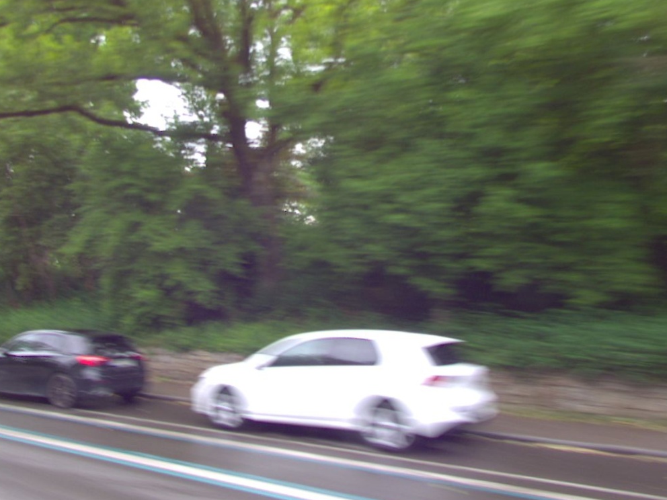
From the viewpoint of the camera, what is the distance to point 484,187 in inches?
466

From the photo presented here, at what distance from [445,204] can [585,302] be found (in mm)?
3645

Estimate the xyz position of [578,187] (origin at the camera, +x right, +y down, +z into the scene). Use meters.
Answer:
(4.05, -1.00, 12.09)

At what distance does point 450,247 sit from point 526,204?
1.44m

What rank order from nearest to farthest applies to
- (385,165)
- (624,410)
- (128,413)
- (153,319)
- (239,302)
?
(624,410)
(128,413)
(385,165)
(153,319)
(239,302)

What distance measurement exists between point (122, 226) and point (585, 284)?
10.1m

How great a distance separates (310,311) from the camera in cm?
1681

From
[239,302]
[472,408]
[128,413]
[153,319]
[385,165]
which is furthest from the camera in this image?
[239,302]

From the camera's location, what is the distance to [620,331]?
430 inches

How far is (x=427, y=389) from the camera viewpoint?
8.13 m

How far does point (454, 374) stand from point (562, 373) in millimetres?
3592

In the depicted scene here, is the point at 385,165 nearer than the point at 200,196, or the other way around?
the point at 385,165

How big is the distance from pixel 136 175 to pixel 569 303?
10.2m

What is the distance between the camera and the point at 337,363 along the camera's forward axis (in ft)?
29.5

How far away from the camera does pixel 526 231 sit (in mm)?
12038

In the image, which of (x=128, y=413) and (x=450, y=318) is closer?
(x=128, y=413)

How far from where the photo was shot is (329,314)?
50.7 feet

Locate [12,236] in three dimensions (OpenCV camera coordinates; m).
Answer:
(-11.07, -0.51, 22.00)

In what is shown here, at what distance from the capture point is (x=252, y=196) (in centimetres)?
1862

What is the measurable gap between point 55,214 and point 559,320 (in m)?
16.9

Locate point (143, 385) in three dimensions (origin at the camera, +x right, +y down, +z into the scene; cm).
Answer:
(-362, 251, 1231)

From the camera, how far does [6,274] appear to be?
79.6 feet

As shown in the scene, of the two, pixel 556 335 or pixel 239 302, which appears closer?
pixel 556 335
